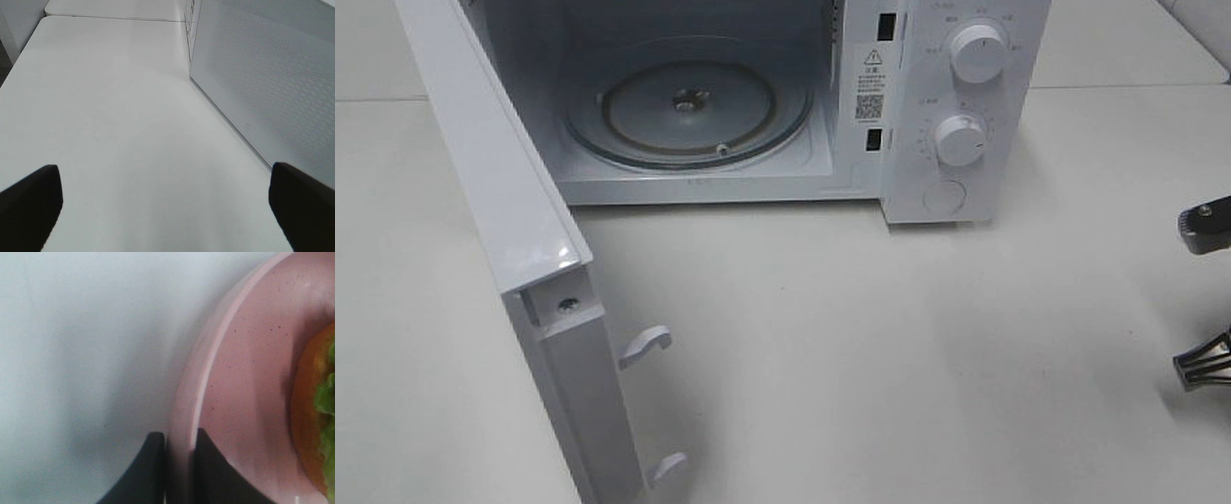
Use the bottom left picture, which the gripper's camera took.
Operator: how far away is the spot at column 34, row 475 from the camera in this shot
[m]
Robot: Roughly 0.127 m.
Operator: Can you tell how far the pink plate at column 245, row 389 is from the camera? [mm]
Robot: Roughly 157 mm.
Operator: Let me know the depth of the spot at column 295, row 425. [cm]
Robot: Roughly 16.5 cm.
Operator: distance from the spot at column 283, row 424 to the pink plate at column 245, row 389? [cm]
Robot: Roughly 3.2 cm.
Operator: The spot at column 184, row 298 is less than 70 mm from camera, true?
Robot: No.
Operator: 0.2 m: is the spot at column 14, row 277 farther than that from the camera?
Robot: No.
